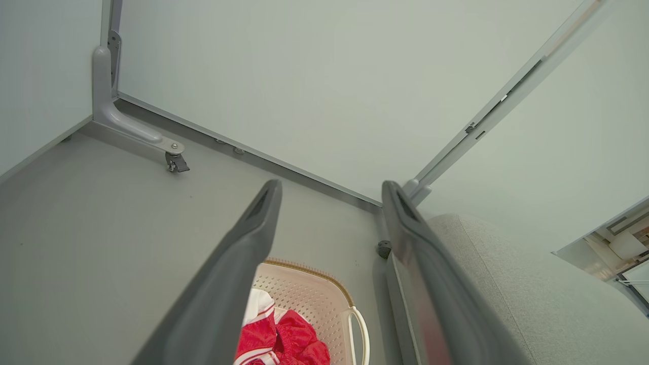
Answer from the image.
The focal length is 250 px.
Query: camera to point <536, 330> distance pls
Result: 411 mm
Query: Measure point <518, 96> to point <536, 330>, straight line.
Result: 619 mm
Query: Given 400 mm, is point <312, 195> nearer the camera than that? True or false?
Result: false
